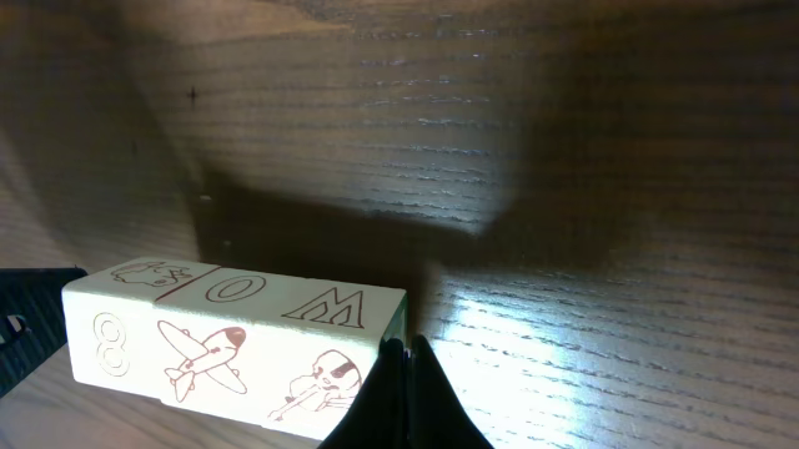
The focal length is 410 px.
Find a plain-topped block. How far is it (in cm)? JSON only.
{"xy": [245, 344], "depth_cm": 9.6}
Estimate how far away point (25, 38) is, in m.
0.164
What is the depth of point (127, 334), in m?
0.106
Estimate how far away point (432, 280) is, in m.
0.118
